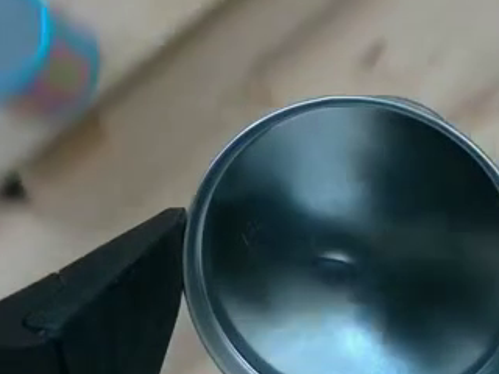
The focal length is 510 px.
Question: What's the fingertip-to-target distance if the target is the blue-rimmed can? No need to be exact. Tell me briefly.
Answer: The gap between the jaw tips and the blue-rimmed can is about 20 cm.

